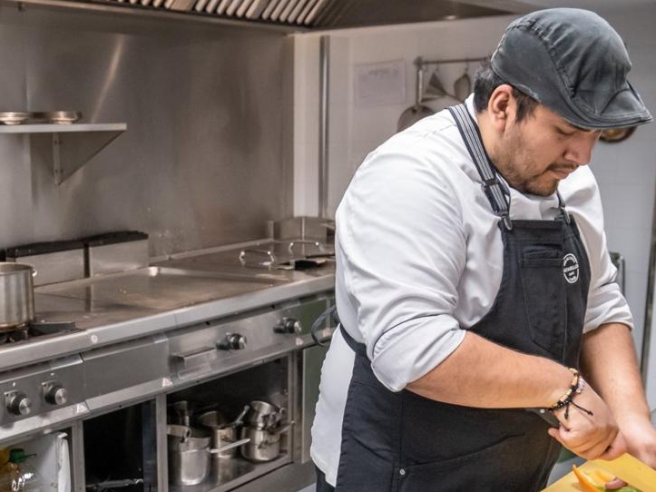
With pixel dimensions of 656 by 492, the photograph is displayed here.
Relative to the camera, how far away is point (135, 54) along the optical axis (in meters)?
3.51

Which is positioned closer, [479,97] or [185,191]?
[479,97]

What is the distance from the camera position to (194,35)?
12.3ft

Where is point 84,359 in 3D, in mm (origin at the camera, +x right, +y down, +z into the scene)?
(-664, 311, 2512)

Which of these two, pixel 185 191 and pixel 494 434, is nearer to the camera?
pixel 494 434

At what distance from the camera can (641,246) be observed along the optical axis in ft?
12.6

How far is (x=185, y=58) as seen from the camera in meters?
3.73

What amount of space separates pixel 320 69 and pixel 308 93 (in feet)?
0.41

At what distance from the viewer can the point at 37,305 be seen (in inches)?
113

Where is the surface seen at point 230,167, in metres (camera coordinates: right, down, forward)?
(-0.42, -0.34, 4.04)

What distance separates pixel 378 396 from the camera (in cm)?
149

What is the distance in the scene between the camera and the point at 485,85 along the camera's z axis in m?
1.45

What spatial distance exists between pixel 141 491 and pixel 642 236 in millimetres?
2253

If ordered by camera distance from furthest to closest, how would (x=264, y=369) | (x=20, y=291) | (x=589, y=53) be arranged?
(x=264, y=369), (x=20, y=291), (x=589, y=53)

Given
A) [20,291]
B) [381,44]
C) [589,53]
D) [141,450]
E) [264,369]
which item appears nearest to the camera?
[589,53]

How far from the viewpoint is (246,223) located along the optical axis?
13.6 feet

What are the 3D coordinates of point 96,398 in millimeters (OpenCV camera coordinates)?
(-645, 423, 2558)

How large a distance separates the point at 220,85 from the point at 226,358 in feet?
4.57

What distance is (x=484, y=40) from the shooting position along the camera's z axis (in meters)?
4.01

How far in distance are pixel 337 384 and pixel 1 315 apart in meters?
1.21

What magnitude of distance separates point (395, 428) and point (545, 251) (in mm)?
369

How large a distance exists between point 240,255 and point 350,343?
2323 mm

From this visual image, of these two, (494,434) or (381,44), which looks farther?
(381,44)
